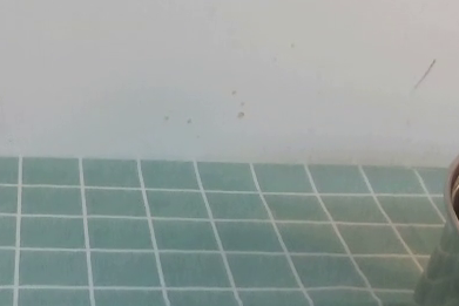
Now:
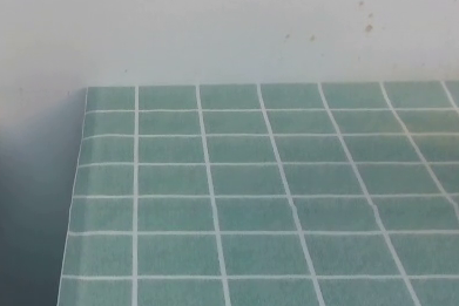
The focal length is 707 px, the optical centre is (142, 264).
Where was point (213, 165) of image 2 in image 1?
[93, 252]
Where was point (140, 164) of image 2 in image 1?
[21, 249]
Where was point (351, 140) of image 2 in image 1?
[222, 226]
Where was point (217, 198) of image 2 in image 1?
[96, 290]
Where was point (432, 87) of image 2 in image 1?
[296, 170]
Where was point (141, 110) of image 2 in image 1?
[24, 185]
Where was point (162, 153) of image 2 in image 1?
[44, 236]
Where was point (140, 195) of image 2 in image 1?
[20, 285]
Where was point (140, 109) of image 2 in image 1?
[23, 184]
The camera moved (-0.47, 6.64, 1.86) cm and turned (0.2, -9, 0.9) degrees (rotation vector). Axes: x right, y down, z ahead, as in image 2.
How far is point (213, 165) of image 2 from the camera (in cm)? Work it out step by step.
Match in image 1: (93, 252)
Lens distortion: small
With the camera's turn undone = (93, 252) rotated by (-0.2, 9, -0.9) degrees = (204, 254)
Parallax in y = 254 - 165 = 89 px
Pixels from centre = 254 - 264 = -10 px
Depth = (focal length * move down - pixels from centre * move ahead) / parallax = (707 * 6.64 - (-10) * 1.86) / 89 = (4694.48 - (-18.6)) / 89 = 4713.08 / 89 = 53.0 cm
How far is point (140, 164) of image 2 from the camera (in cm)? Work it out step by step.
Match in image 1: (21, 249)
Lens distortion: small
With the camera's turn undone = (21, 249) rotated by (-0.2, 9, -0.9) degrees = (133, 253)
Parallax in y = 253 - 164 = 89 px
Pixels from centre = 253 - 264 = -11 px
Depth = (focal length * move down - pixels from centre * move ahead) / parallax = (707 * 6.64 - (-11) * 1.86) / 89 = (4694.48 - (-20.46)) / 89 = 4714.94 / 89 = 53.0 cm
